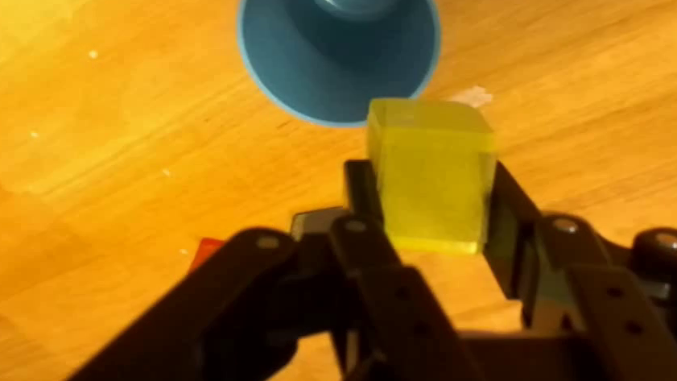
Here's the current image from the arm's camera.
The cup has a depth from the camera of 10.7in.
In reality, the yellow block is 1.2in wide.
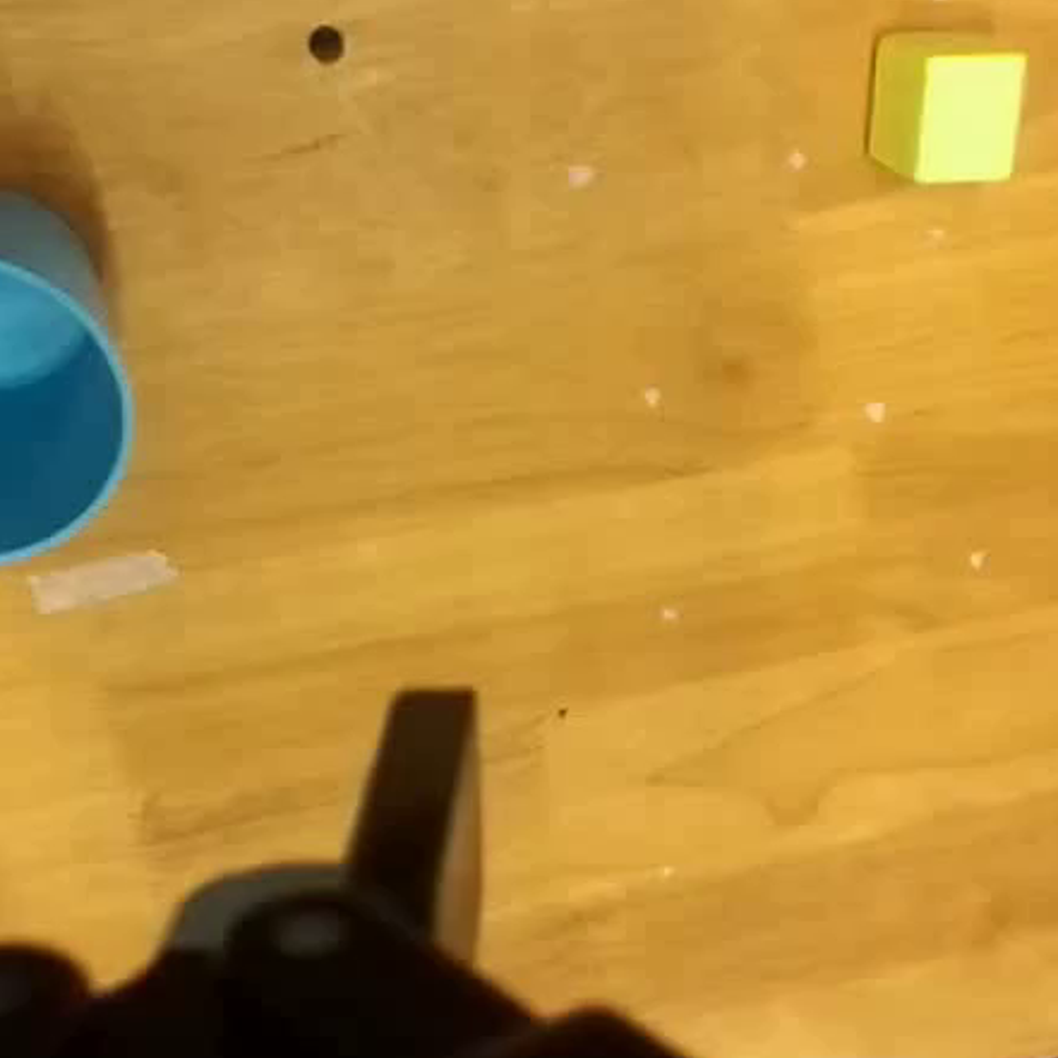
The small bright-yellow cube-like block has a depth from the camera of 19.4in.
In reality, the small bright-yellow cube-like block is 1.7in wide.
